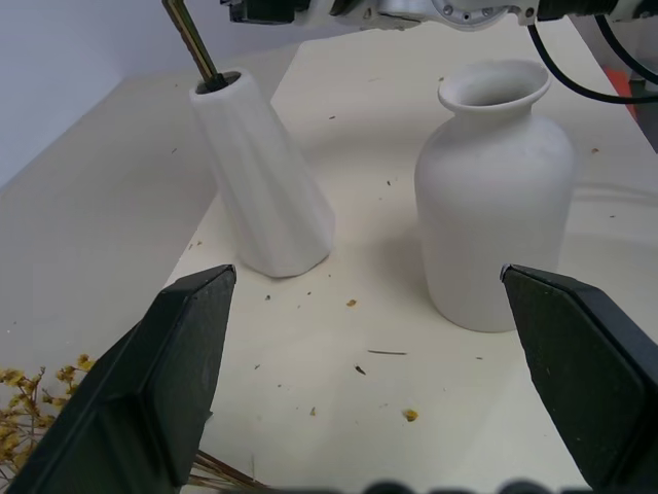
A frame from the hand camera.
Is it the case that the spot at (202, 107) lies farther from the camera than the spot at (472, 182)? yes
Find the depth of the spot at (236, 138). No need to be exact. 246 mm
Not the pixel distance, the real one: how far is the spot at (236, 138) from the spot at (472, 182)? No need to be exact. 141 mm
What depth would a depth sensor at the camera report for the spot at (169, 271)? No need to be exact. 350 mm
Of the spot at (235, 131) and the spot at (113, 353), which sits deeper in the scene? the spot at (235, 131)
